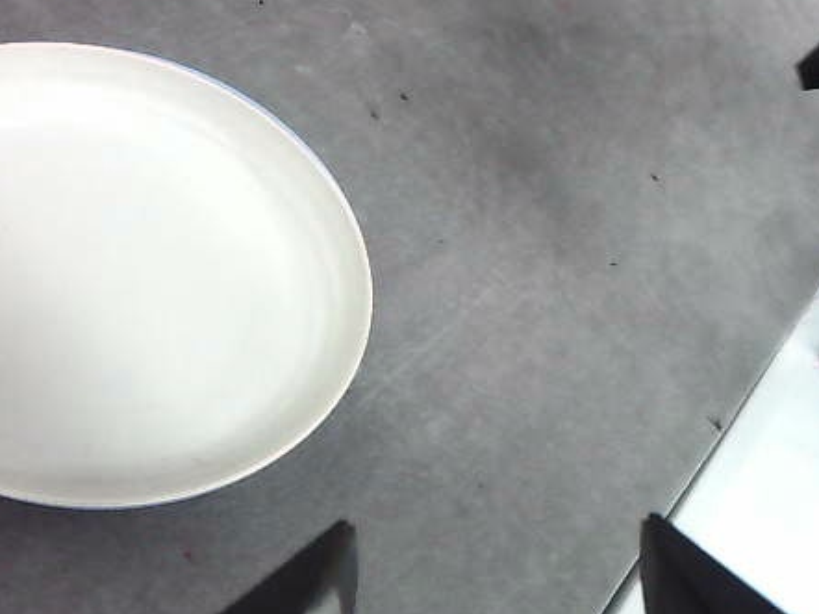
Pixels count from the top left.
1. What's the horizontal offset of the white plate seen at (100, 275) from the tool tip in this view?
A. right 0.161 m B. left 0.161 m
B
2. how much further forward from the gripper tips to the white plate seen at (100, 275)
A. 0.221 m B. 0.073 m C. 0.383 m D. 0.127 m
A
